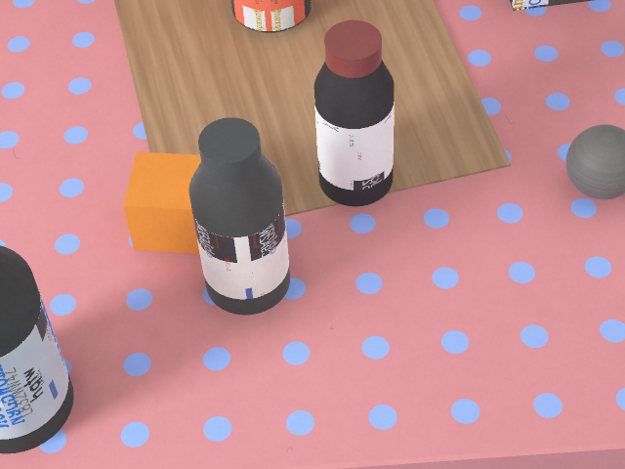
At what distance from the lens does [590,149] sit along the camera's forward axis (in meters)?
0.710

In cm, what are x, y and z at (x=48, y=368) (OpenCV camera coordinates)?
(-12.9, 6.6, 62.4)

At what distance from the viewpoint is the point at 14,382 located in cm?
60.6

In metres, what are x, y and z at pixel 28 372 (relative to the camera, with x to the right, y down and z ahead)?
(-0.135, 0.066, 0.609)

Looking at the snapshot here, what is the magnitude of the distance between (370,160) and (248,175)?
108 millimetres

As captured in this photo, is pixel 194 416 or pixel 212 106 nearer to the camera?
pixel 194 416

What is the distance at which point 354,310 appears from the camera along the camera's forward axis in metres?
0.697

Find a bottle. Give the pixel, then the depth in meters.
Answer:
(239,219), 0.634 meters

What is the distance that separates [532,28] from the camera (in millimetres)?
828

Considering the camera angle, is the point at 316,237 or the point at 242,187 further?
the point at 316,237

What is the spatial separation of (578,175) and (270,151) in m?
0.183

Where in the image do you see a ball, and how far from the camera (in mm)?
(598,162), 707 mm

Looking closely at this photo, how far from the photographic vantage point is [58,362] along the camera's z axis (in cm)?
63.6

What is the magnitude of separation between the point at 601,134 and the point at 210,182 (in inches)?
9.02

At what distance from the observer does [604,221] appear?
728 mm

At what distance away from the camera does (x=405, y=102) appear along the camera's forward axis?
79.0cm

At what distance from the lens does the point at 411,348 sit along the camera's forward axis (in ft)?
2.233

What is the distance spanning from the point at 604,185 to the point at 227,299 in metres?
0.219

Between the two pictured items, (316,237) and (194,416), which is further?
(316,237)
